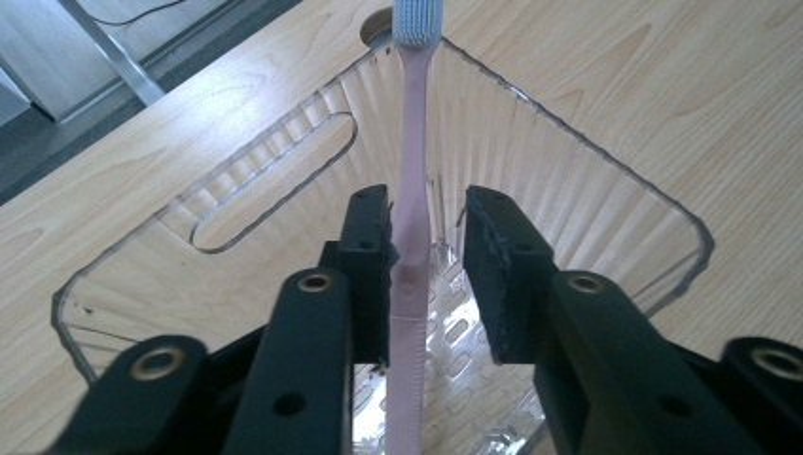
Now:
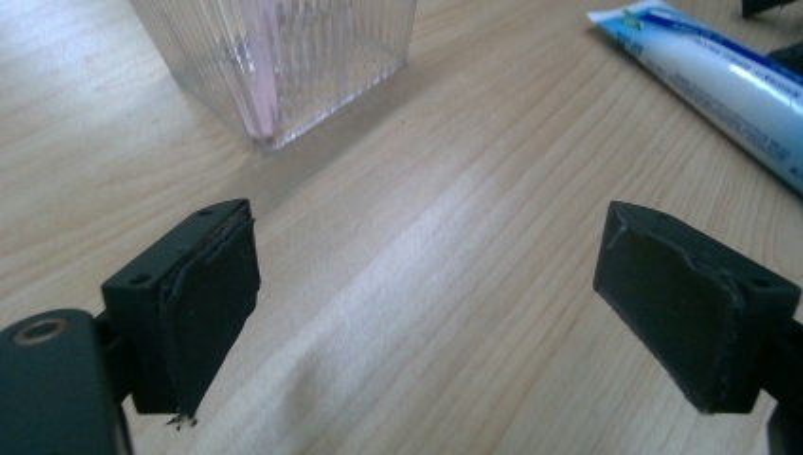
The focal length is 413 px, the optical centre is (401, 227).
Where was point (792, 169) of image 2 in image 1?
out of view
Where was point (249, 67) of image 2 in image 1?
out of view
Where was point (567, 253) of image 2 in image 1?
out of view
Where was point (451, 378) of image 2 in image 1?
out of view
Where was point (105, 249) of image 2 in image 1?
out of view
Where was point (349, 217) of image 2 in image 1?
out of view
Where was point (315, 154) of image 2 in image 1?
out of view
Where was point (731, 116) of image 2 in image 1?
out of view
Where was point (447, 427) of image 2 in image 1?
out of view
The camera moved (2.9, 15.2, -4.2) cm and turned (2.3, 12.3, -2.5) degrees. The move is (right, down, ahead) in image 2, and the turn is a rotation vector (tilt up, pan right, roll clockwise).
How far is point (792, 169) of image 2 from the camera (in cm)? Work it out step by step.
In image 1: out of view, so can't triangulate
Depth ≈ 19.0 cm
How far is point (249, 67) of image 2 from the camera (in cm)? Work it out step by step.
In image 1: out of view, so can't triangulate
Depth ≈ 14.7 cm
